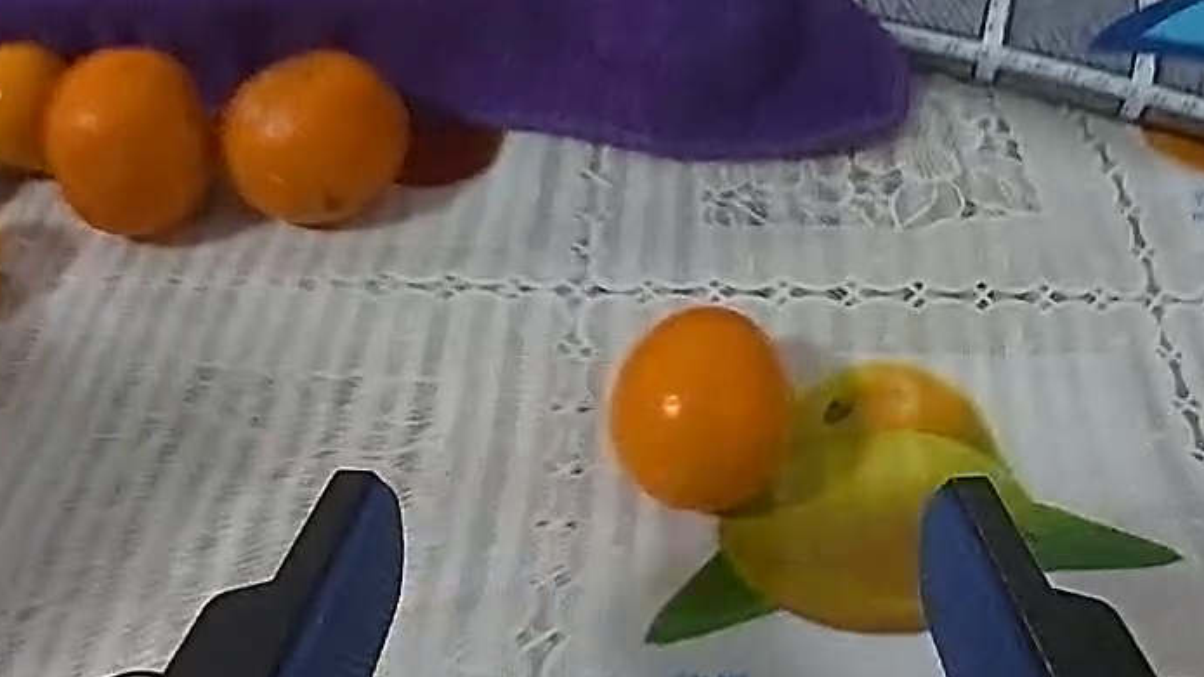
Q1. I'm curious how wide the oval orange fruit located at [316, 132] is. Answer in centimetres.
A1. 4.0 cm

